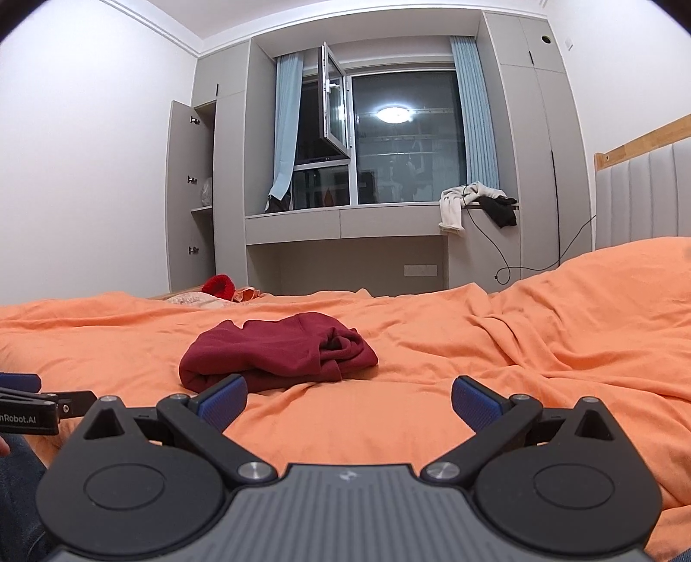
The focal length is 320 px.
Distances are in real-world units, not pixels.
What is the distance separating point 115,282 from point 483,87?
301.0 centimetres

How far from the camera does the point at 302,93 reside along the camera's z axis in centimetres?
249.1

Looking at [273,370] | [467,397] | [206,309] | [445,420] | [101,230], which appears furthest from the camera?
[101,230]

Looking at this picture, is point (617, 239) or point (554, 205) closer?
point (617, 239)

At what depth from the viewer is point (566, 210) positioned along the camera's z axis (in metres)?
1.627

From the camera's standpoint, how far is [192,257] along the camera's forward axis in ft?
7.476

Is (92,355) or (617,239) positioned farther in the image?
(617,239)

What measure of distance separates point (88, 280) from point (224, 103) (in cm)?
161.7

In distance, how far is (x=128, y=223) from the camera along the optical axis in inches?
65.87

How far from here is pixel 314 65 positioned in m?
2.330

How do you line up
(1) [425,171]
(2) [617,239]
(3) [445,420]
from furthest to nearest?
(1) [425,171], (2) [617,239], (3) [445,420]

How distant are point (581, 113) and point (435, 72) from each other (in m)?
1.496

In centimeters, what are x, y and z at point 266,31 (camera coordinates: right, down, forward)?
(-66.7, -216.4, 181.9)

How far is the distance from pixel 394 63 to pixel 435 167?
1.046 meters

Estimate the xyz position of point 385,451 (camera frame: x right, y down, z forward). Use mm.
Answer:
(26, 106, 210)

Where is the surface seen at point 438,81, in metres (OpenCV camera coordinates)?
(0.830, -2.058, 2.400)

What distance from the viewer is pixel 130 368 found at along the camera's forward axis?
35.3 centimetres

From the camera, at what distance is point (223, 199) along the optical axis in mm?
2110

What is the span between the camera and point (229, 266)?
2.178m

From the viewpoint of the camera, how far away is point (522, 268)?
1.753m

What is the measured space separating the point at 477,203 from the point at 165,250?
2121 millimetres

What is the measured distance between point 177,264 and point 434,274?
195.5 cm

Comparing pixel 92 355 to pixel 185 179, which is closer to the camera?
pixel 92 355
